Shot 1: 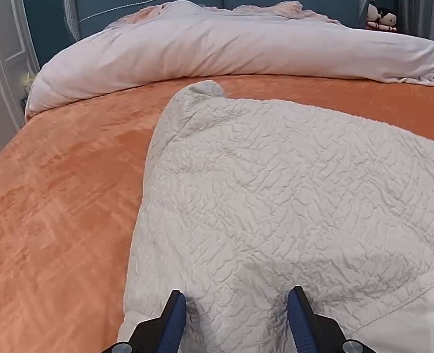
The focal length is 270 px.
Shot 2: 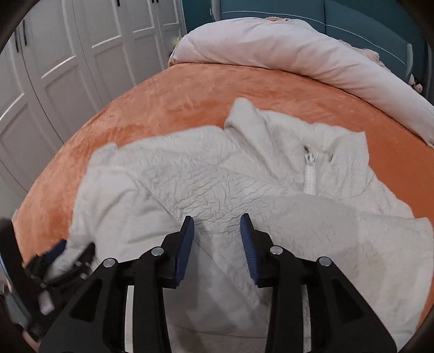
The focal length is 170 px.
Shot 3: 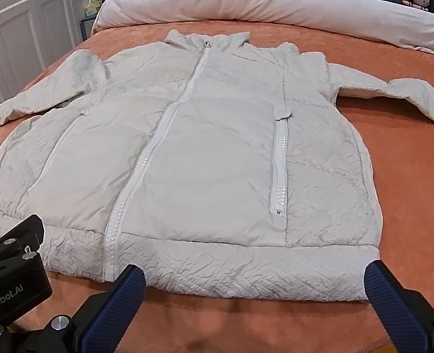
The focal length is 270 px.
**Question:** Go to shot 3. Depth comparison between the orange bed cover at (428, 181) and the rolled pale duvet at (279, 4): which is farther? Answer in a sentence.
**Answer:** The rolled pale duvet is the more distant one.

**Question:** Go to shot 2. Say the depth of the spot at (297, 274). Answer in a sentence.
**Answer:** The depth is 5.9 centimeters.

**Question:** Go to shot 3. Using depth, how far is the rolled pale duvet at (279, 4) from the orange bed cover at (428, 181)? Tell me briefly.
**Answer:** Approximately 85.0 centimeters.

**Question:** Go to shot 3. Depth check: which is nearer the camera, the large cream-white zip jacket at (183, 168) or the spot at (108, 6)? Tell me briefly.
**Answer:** Looks like the large cream-white zip jacket at (183, 168).

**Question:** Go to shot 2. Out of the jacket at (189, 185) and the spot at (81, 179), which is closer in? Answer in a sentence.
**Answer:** That's the jacket at (189, 185).

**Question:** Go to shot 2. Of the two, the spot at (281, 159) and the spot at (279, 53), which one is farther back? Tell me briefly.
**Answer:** The spot at (279, 53), by depth.

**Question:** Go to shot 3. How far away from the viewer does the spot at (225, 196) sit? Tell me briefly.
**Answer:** Approximately 29.4 centimeters.

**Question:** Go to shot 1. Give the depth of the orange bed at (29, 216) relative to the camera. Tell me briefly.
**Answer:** Somewhere near 39.0 centimeters.

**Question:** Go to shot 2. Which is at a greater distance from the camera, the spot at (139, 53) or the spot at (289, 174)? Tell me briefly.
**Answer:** The spot at (139, 53), I'd say.

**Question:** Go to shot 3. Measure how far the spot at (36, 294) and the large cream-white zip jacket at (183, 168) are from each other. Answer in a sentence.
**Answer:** That's roughly 23.1 centimeters.

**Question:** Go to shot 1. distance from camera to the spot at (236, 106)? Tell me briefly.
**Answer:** Roughly 19.6 centimeters.

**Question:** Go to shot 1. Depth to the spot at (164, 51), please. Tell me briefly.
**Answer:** Estimated at 77.7 centimeters.

